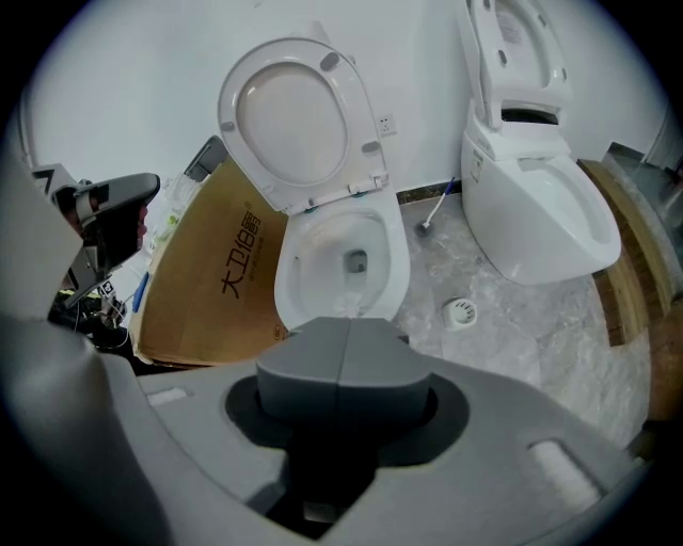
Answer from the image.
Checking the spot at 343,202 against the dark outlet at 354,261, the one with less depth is the spot at 343,202.
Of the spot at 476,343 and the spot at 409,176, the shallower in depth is the spot at 476,343.
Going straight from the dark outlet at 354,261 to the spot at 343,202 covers 250 mm.
